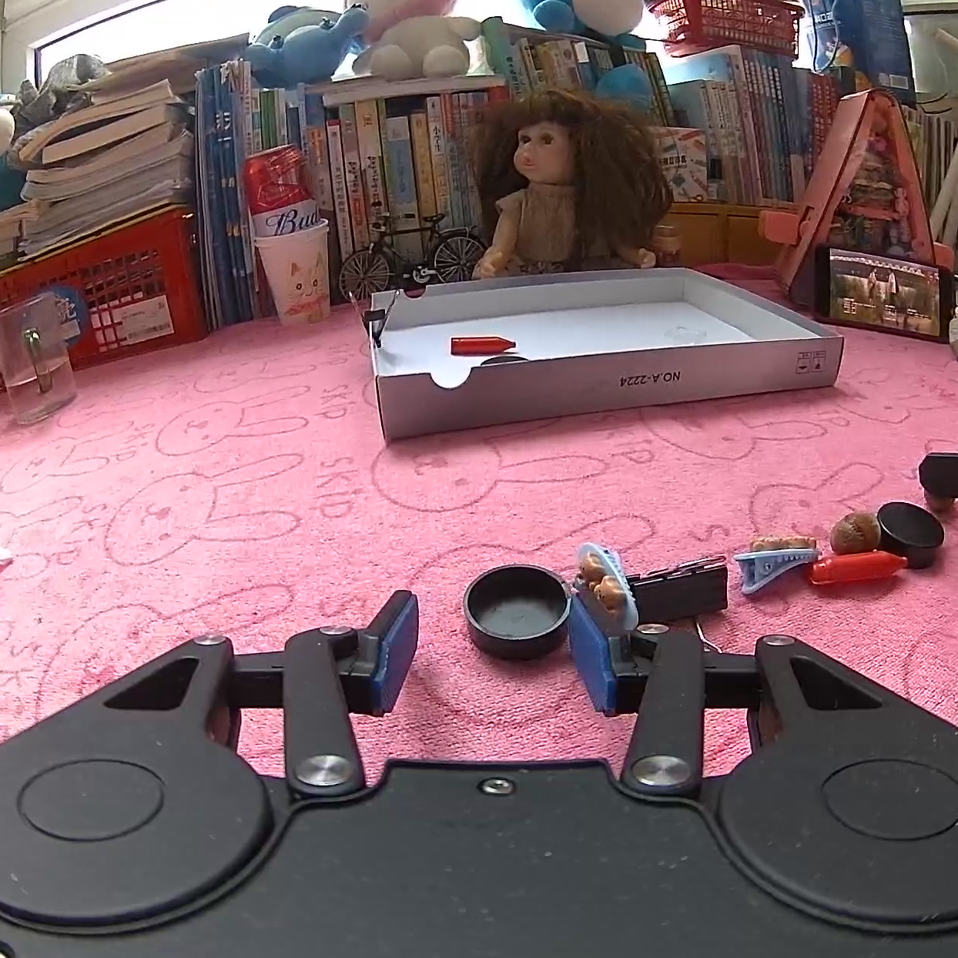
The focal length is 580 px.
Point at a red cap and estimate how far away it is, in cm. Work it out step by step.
Position in the image: (484, 343)
Opposite edges: (450, 347), (515, 345)
Size in pixels = √((515 − 450)² + (347 − 345)²) = 65 px
Real size ≈ 4.6 cm
Depth = focal length × real size / size in pixels = 580 × 4.6 / 65 = 41.0 cm
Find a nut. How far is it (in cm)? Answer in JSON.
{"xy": [852, 534], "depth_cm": 18.9}
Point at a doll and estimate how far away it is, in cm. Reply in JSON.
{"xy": [563, 187], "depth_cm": 52.5}
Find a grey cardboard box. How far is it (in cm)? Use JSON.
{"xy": [608, 385], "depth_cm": 30.9}
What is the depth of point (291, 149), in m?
0.468
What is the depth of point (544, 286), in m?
0.504
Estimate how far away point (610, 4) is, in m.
0.554
